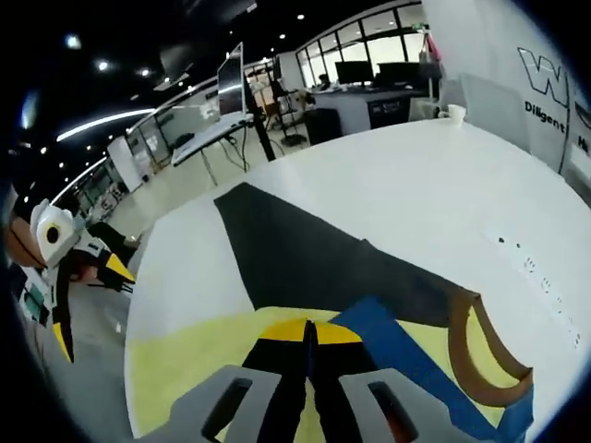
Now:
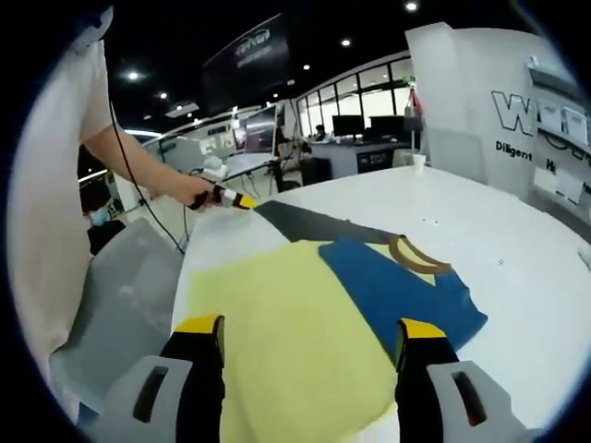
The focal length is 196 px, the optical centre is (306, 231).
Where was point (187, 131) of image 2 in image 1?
[182, 100]
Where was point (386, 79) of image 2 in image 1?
[393, 26]
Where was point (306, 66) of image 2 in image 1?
[300, 16]
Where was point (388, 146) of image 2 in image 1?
[402, 93]
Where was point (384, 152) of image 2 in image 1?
[398, 100]
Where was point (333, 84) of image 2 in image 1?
[334, 32]
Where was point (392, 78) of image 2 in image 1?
[401, 25]
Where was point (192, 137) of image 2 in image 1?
[190, 105]
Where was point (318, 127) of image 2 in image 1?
[321, 77]
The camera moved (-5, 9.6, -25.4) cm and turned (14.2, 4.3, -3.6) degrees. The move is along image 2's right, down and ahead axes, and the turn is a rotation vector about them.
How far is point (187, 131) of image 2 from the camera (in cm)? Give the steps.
In image 1: (182, 100)
Lens distortion: too large to triangulate
Depth by eye ≈ 451.1 cm
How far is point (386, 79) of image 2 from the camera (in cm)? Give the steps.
In image 1: (393, 26)
Lens distortion: too large to triangulate
Depth by eye ≈ 279.8 cm
